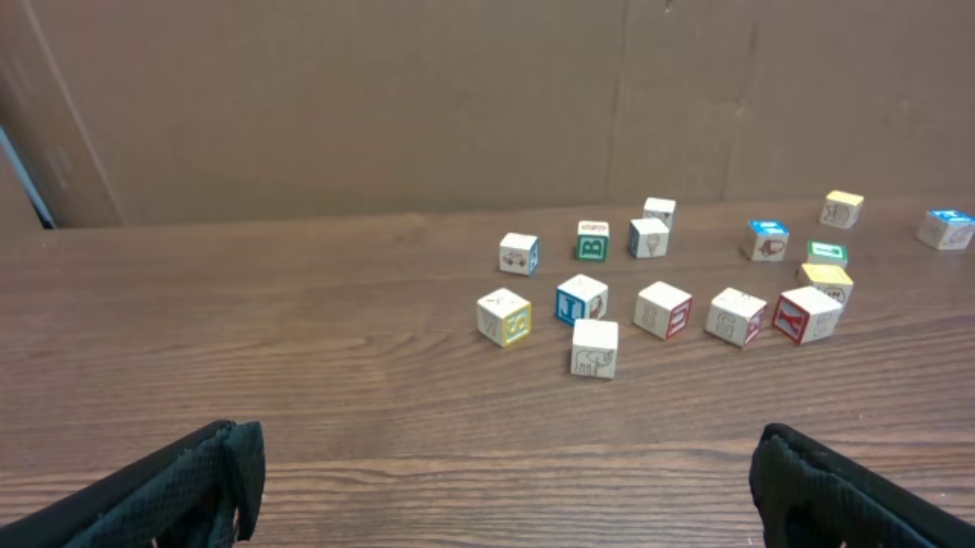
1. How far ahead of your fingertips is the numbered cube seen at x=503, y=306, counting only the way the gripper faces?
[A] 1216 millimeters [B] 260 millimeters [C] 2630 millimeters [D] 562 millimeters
[B] 260 millimeters
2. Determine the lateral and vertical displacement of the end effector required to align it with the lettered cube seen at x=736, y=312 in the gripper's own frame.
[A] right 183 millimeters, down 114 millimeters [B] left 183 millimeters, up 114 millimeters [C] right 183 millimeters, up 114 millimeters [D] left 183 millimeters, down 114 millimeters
[A] right 183 millimeters, down 114 millimeters
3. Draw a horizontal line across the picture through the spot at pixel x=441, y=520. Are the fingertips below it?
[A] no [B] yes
[A] no
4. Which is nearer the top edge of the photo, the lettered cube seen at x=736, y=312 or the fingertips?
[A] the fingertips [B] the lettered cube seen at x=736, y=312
[B] the lettered cube seen at x=736, y=312
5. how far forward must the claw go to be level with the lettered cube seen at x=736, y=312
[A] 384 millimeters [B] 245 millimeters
[B] 245 millimeters
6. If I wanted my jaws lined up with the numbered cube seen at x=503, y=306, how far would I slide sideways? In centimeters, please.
right 1.1 centimeters
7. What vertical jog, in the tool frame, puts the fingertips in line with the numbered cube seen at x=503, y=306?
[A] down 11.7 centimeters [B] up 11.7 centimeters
[A] down 11.7 centimeters
